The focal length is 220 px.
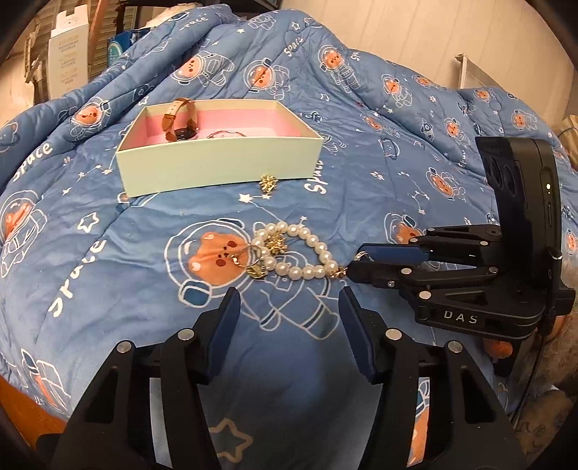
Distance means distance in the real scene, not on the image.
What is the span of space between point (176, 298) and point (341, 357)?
10.5cm

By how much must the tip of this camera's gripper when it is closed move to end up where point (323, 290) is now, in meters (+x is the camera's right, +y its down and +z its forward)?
(0.024, 0.005, 0.018)

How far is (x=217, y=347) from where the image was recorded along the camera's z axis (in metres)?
0.076

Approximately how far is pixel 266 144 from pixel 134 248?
141mm

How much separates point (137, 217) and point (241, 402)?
0.157 meters

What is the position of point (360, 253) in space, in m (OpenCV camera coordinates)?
(0.061, 0.017, 0.179)

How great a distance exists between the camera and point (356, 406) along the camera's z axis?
93 millimetres

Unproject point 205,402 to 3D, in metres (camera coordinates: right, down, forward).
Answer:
(-0.041, 0.083, 0.080)

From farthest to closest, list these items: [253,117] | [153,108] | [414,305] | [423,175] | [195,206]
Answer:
[423,175] → [253,117] → [153,108] → [195,206] → [414,305]

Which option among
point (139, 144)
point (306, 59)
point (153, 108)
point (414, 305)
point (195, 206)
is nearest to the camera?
point (414, 305)

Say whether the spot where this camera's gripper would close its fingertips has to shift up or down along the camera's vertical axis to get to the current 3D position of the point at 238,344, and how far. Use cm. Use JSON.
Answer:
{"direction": "down", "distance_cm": 2.6}

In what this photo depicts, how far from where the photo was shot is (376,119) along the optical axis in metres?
0.496

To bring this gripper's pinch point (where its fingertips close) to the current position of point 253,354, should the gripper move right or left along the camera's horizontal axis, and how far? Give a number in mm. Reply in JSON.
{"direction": "left", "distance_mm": 18}

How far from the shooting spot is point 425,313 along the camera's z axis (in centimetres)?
10.0

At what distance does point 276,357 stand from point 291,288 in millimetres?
49

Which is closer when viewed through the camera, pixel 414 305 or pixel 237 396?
pixel 237 396

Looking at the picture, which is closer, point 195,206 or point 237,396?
point 237,396

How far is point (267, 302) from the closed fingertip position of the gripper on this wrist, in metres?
0.015

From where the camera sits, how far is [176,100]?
21.5cm

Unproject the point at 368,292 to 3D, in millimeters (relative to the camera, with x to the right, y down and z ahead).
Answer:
(60, 44, 154)

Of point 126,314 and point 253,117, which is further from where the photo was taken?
point 253,117

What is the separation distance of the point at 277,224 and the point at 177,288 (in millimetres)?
91

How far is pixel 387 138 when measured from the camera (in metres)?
0.383

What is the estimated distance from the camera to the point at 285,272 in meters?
0.151

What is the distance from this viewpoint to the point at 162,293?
11.8 centimetres

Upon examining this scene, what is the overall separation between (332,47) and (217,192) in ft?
1.556

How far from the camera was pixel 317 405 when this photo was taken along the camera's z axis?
0.300 feet
